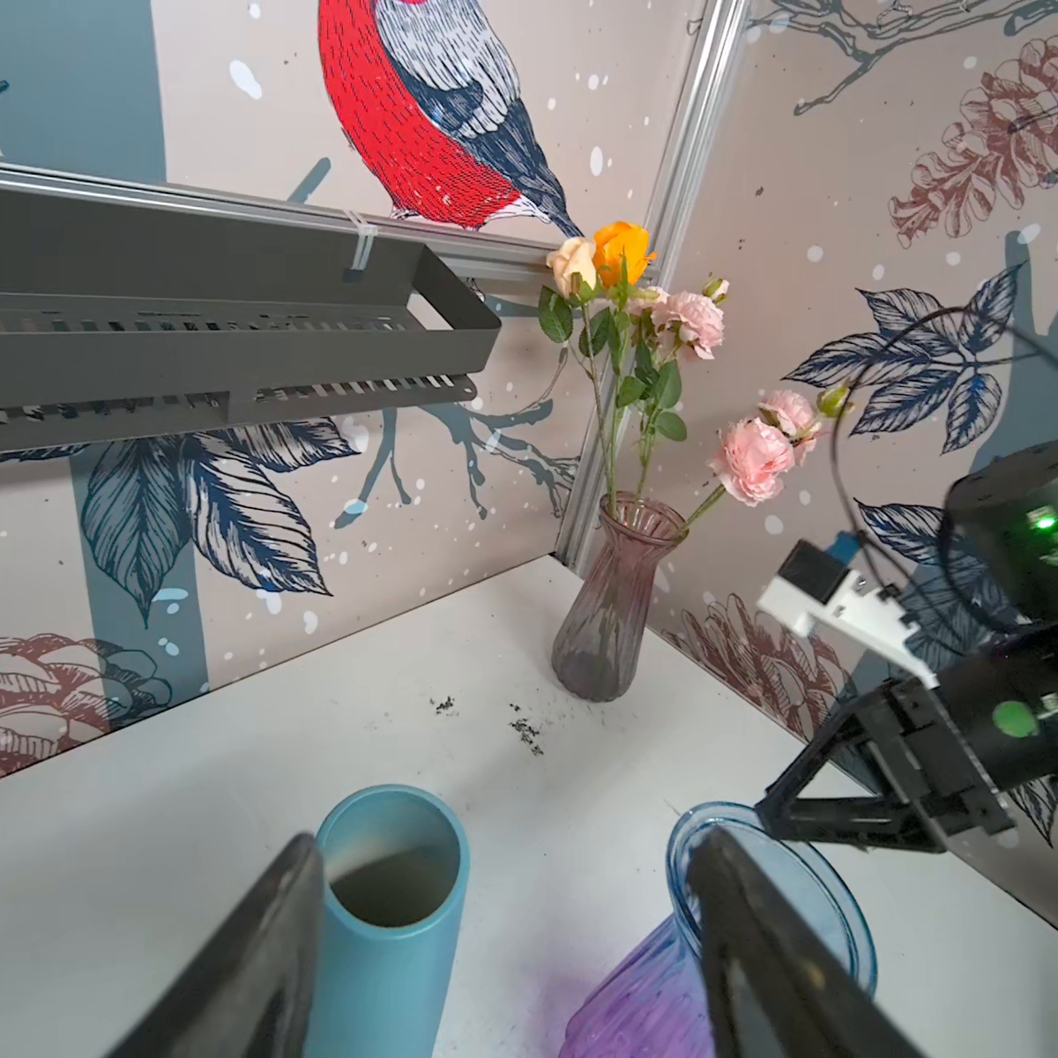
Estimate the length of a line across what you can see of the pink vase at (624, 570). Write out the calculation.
Real size ≈ 22.7 cm
Endpoints: (583, 697), (648, 500)
Size in the image = √((648 − 583)² + (697 − 500)²) = 207 px
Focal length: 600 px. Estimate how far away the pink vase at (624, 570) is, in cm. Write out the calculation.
Distance = focal length × real size ÷ size in the image = 600 × 22.7 ÷ 207 = 65.8 cm
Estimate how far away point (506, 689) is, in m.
0.686
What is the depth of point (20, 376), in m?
0.257
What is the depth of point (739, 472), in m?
0.536
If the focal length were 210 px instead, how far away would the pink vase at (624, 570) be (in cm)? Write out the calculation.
Distance = focal length × real size ÷ size in the image = 210 × 22.7 ÷ 207 = 23.0 cm
